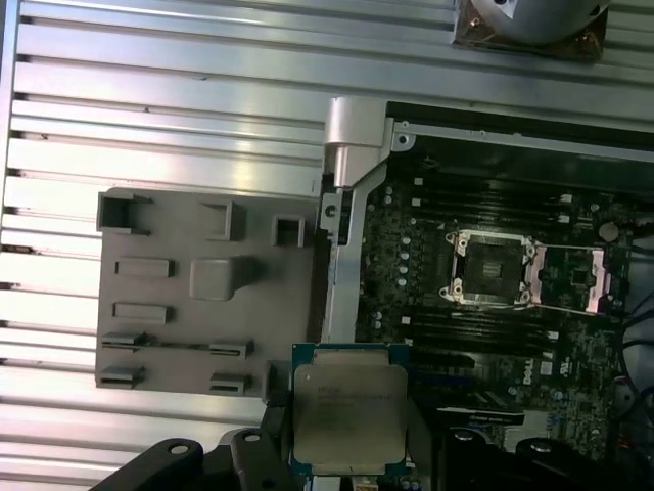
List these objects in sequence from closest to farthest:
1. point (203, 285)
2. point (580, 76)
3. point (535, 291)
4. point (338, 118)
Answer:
point (338, 118) < point (203, 285) < point (535, 291) < point (580, 76)

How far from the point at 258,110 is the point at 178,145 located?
0.299ft

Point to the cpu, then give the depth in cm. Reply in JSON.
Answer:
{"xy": [349, 413], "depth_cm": 15.2}

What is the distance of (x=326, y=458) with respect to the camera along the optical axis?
153 millimetres

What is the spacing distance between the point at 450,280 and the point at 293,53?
286 mm

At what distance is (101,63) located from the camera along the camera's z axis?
421 millimetres

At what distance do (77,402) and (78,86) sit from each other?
33.4 cm

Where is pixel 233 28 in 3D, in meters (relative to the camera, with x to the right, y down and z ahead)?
(-0.097, -0.235, 0.423)

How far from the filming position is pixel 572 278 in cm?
41.2

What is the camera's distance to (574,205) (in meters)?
0.412

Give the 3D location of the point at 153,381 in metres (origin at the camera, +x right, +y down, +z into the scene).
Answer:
(-0.178, 0.135, 0.419)

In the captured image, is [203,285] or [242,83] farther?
[242,83]

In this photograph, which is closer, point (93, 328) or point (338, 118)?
point (338, 118)

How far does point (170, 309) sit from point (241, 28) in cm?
30.4

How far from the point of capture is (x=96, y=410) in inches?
16.74

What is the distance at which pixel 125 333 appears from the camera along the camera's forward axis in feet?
1.358

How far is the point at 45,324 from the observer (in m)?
0.423

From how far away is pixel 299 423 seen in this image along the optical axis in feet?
0.502
